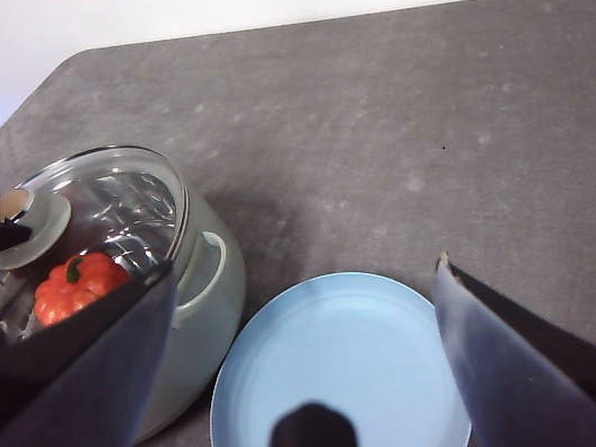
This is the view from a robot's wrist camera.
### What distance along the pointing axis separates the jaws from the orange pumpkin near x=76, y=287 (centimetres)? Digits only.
24.9

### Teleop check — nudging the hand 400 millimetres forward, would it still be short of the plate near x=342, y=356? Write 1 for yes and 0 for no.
0

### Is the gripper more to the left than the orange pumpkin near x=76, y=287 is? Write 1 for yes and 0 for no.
0

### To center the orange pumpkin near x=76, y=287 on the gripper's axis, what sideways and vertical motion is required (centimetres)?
left 19.1; down 17.0

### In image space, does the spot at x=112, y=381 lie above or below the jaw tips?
below

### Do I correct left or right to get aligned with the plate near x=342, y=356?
right

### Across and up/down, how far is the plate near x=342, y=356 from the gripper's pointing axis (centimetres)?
right 3.1; down 21.8

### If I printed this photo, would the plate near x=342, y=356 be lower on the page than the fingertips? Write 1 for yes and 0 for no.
1

